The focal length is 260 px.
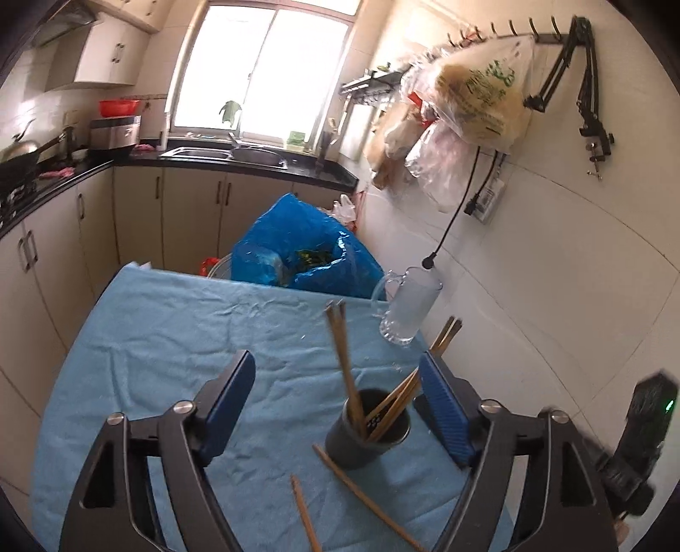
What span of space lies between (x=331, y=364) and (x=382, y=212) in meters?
0.797

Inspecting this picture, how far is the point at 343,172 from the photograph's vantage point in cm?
157.8

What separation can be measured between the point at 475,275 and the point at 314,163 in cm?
151.4

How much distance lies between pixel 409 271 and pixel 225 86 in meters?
1.882

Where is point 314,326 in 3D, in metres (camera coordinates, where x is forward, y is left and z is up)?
(0.502, 0.045, -0.083)

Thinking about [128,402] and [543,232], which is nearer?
[128,402]

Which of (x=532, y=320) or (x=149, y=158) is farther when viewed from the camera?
(x=149, y=158)

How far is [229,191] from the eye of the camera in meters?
1.242

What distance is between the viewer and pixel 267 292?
540 mm

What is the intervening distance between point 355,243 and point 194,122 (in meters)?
1.665

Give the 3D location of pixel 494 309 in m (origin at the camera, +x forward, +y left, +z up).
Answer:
(0.513, -0.355, -0.058)

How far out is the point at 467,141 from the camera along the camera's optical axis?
493 mm

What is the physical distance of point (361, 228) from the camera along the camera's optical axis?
1241 mm

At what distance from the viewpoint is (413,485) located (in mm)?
276

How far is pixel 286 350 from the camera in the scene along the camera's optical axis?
1.411 ft

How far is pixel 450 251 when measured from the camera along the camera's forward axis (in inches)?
26.37

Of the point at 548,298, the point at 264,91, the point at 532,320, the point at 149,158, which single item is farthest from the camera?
the point at 264,91
